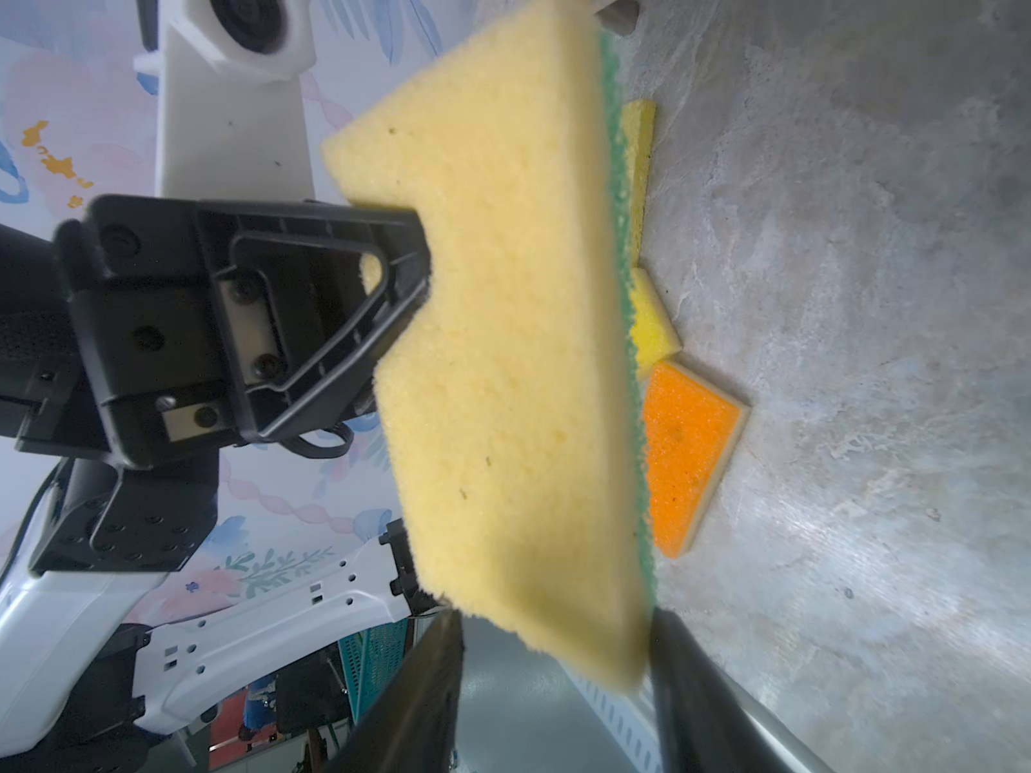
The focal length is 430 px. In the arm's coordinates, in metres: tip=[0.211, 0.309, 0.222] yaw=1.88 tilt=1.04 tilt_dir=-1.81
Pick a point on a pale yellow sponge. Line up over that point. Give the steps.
Pale yellow sponge: pixel (654, 334)
Going straight down, the gripper lands at: (895, 494)
Gap right in the picture ≈ -0.137 m
Gap up in the picture ≈ 0.086 m
Picture right, in the arm's axes = (cos(yaw), sin(yaw)) = (cos(1.88), sin(1.88)) = (-0.304, 0.953)
Picture up, in the arm's axes = (-sin(yaw), cos(yaw)) = (-0.953, -0.304)
Move = gap right × picture right + gap up × picture up = -0.137 × (-0.304, 0.953) + 0.086 × (-0.953, -0.304) = (-0.040, -0.157) m
Target = tip + move = (0.211, 0.309) + (-0.040, -0.157) = (0.171, 0.152) m
Length of the move = √((-0.040)² + (-0.157)²) = 0.162 m
Lined up before the move (within 0.02 m)? 0.162 ≥ 0.02, so no
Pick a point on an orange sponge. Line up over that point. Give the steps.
Orange sponge: pixel (692, 417)
Going straight down, the gripper lands at: (895, 494)
Gap right in the picture ≈ -0.106 m
Gap up in the picture ≈ 0.031 m
Picture right, in the arm's axes = (cos(yaw), sin(yaw)) = (cos(1.88), sin(1.88)) = (-0.304, 0.953)
Picture up, in the arm's axes = (-sin(yaw), cos(yaw)) = (-0.953, -0.304)
Move = gap right × picture right + gap up × picture up = -0.106 × (-0.304, 0.953) + 0.031 × (-0.953, -0.304) = (0.003, -0.110) m
Target = tip + move = (0.211, 0.309) + (0.003, -0.110) = (0.214, 0.199) m
Length of the move = √(0.003² + (-0.110)²) = 0.110 m
Lined up before the move (within 0.02 m)? 0.110 ≥ 0.02, so no
